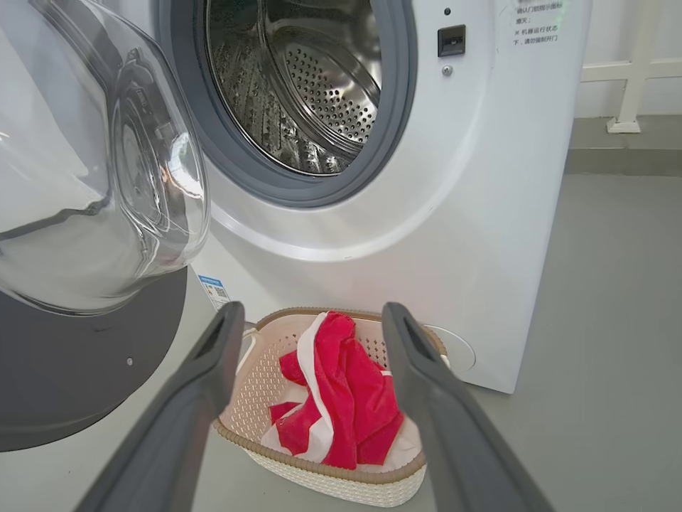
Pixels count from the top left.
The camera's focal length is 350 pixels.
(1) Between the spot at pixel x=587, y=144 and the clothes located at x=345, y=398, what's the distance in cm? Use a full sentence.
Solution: The segment joining the spot at pixel x=587, y=144 and the clothes located at x=345, y=398 has a length of 105.3 cm.
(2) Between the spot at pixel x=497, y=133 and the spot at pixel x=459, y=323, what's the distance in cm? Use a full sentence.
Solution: The segment joining the spot at pixel x=497, y=133 and the spot at pixel x=459, y=323 has a length of 24.8 cm.
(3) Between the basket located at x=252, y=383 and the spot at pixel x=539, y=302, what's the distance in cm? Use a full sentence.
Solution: The segment joining the basket located at x=252, y=383 and the spot at pixel x=539, y=302 has a length of 55.3 cm.
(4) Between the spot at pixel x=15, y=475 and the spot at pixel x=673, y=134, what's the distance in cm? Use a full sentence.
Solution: The segment joining the spot at pixel x=15, y=475 and the spot at pixel x=673, y=134 has a length of 172.4 cm.
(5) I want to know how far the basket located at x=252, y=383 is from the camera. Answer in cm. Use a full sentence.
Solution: The image puts the basket located at x=252, y=383 at a depth of 52.8 cm.
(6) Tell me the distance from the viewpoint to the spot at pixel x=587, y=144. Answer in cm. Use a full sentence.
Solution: As far as I can tell, the spot at pixel x=587, y=144 is 106.3 cm from the camera.
